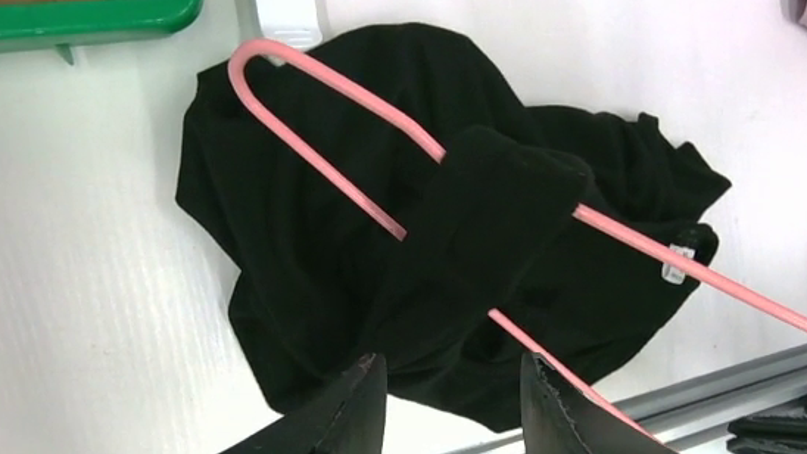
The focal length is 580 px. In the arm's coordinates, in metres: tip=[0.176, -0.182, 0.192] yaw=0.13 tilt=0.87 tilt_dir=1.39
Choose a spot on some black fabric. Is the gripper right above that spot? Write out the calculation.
Black fabric: pixel (330, 292)
Spot straight below the gripper: (374, 327)
Gap right in the image ~ -0.011 m
Gap up in the image ~ 0.013 m
Image right, in the arm's axes = (cos(yaw), sin(yaw)) = (cos(0.13), sin(0.13)) = (0.992, 0.130)
Image up, in the arm's axes = (-sin(yaw), cos(yaw)) = (-0.130, 0.992)
Move = gap right * image right + gap up * image up = -0.011 * (0.992, 0.130) + 0.013 * (-0.130, 0.992) = (-0.013, 0.011) m
Goal = tip + move = (0.176, -0.182) + (-0.013, 0.011) = (0.163, -0.171) m
Distance to move = sqrt((-0.013)**2 + 0.011**2) = 0.017 m
Lined up (within 0.02 m)? 0.017 < 0.02, so yes
